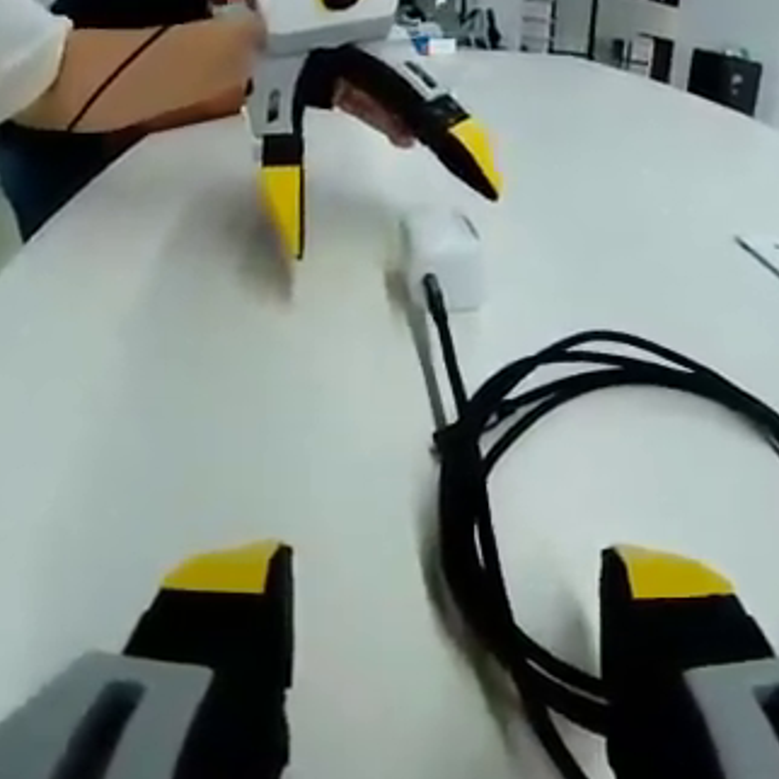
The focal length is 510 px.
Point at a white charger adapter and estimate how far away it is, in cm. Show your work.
Position in the image: (441, 240)
Endpoints: (402, 260), (482, 260)
Size in the image = 482 - 402 = 80 px
True size ≈ 3.7 cm
Distance = focal length × true size / size in the image = 510 × 3.7 / 80 = 23.6 cm
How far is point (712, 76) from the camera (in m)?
2.252
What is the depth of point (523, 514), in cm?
15.5
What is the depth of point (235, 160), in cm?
47.6
